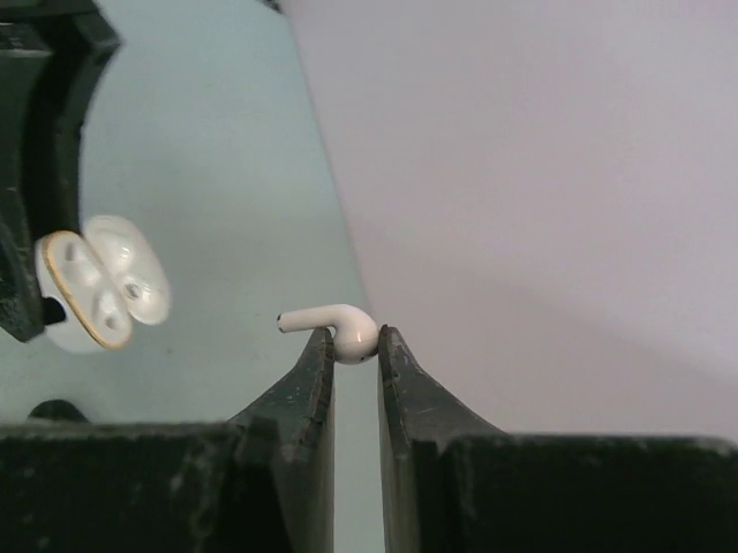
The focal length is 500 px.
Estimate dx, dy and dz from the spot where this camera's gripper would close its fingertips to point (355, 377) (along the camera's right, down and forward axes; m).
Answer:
(-0.016, 0.130, 0.579)

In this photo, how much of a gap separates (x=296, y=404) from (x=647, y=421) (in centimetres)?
65.8

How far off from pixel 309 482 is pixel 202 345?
0.496 m

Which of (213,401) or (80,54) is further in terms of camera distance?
(213,401)

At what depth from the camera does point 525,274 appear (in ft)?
2.250

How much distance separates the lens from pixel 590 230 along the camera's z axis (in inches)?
25.09

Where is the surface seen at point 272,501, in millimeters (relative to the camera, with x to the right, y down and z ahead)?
(-10, 23, 50)

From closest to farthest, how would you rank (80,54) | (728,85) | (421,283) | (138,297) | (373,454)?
1. (80,54)
2. (138,297)
3. (728,85)
4. (373,454)
5. (421,283)

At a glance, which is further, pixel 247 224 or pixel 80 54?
pixel 247 224

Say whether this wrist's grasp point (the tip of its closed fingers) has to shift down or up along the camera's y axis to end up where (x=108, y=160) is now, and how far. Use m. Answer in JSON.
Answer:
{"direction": "up", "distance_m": 0.136}

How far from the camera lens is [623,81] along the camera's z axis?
1.993ft

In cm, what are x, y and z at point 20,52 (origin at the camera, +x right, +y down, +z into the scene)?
(-9.7, -6.2, 13.4)

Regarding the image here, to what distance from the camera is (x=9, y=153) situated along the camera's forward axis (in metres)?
0.159

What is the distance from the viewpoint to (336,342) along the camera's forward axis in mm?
139

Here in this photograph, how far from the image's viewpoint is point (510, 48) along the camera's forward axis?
68.0cm

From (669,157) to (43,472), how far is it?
26.99 inches

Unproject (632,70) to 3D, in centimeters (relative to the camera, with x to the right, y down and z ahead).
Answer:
(31.8, -24.9, 60.1)

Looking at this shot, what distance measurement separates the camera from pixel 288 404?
0.088 m

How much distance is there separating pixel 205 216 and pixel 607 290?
0.504 metres

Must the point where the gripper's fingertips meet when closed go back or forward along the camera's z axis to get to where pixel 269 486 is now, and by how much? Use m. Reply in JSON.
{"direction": "back", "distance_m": 0.102}

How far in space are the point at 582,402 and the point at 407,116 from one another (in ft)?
1.584

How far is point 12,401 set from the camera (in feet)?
1.202

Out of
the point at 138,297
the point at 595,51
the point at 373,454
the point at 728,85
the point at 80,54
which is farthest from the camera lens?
the point at 373,454

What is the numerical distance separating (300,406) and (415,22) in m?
0.790

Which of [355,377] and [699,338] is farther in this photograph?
[355,377]

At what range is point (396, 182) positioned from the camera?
789mm

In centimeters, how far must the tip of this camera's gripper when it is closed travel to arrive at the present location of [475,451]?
11.5
